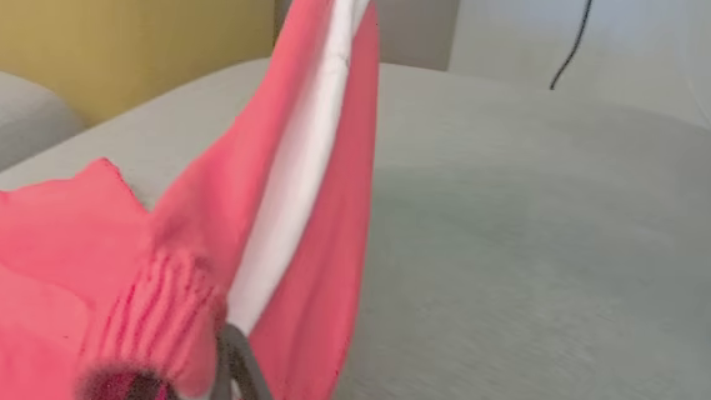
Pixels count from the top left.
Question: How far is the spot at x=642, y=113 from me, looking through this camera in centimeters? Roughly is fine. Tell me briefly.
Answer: Roughly 61cm.

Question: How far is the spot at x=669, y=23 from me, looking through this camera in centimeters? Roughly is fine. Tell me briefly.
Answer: Roughly 103cm.

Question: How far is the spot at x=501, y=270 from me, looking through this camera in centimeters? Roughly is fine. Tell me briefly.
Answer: Roughly 35cm.

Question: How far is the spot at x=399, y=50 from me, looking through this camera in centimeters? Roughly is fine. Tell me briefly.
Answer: Roughly 93cm.

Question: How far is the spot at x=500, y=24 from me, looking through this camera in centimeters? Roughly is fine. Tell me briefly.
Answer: Roughly 112cm.

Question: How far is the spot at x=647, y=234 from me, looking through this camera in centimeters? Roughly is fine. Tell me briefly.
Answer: Roughly 42cm.

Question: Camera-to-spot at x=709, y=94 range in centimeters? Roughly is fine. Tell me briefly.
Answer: I'd estimate 105cm.

